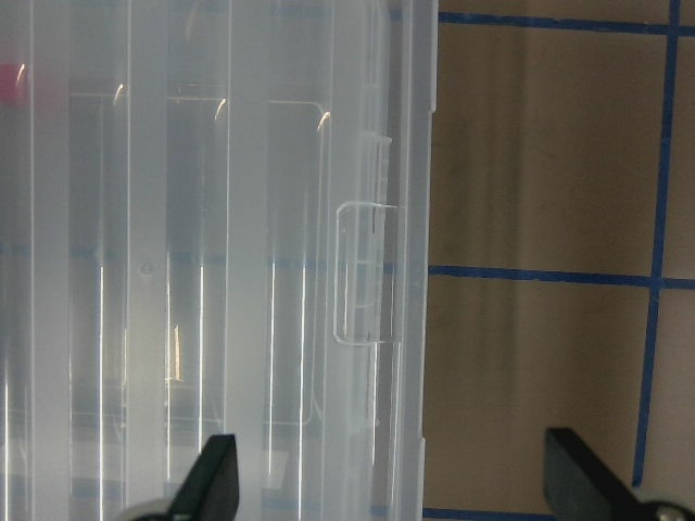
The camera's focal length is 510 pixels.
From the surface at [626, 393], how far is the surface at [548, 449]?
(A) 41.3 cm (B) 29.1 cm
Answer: (A) 41.3 cm
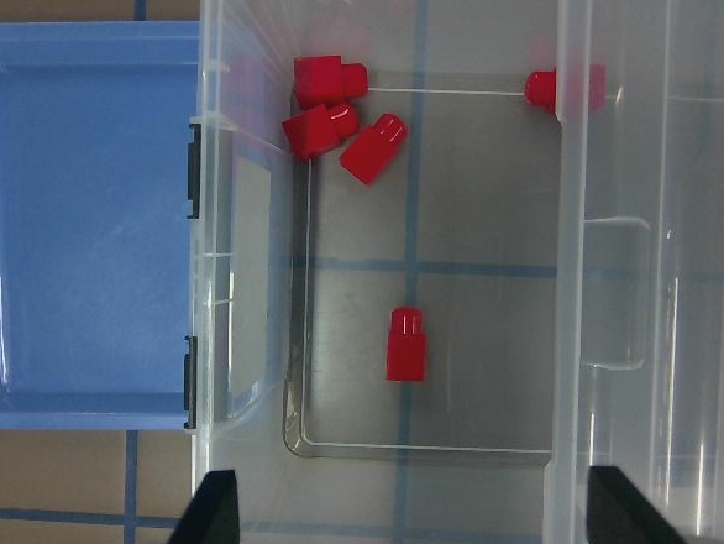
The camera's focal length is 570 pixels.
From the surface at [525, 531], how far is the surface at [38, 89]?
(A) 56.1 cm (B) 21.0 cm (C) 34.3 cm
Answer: (A) 56.1 cm
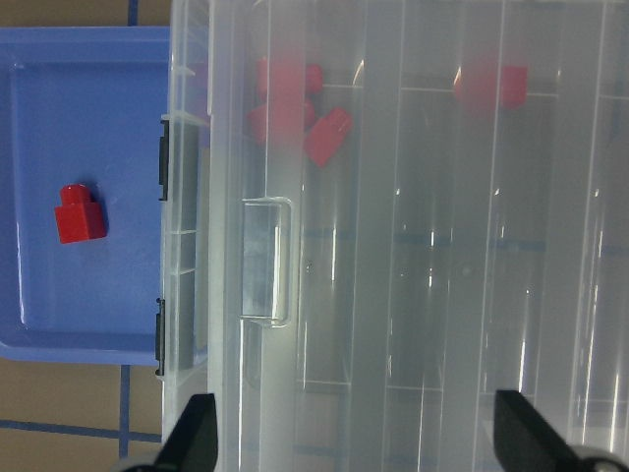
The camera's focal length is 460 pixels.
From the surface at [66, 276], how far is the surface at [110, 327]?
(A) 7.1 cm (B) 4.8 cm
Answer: (A) 7.1 cm
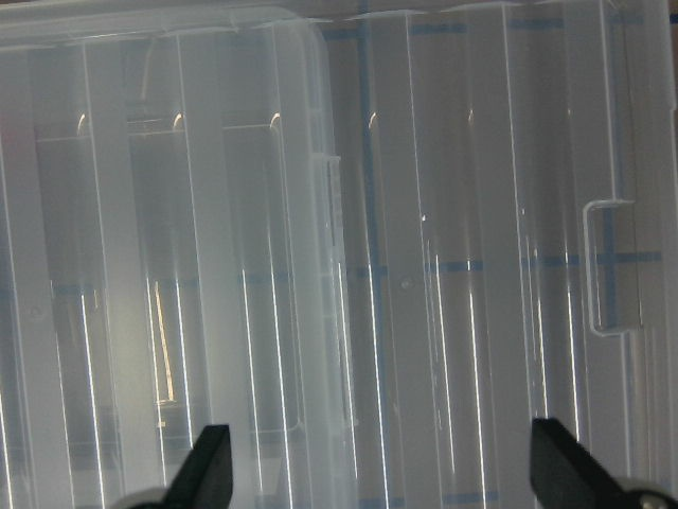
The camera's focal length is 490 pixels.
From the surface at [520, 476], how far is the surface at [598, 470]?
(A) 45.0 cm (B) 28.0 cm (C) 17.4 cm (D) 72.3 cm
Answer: (A) 45.0 cm
